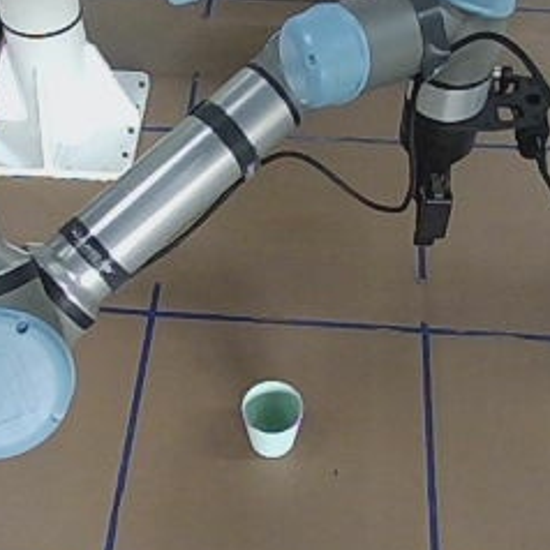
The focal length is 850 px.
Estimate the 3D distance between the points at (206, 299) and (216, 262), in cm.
7.2
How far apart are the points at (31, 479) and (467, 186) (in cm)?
82.9
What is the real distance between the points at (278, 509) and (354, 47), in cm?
60.6
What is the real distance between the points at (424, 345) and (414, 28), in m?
0.617
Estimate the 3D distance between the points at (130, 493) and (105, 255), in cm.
42.0
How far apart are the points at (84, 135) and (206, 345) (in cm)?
47.0
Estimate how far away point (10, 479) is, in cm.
109.9
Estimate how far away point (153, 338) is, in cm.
123.0
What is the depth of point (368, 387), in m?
1.185
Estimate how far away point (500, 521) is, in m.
1.067
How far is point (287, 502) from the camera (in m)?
1.084
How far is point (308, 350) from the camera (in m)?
1.220
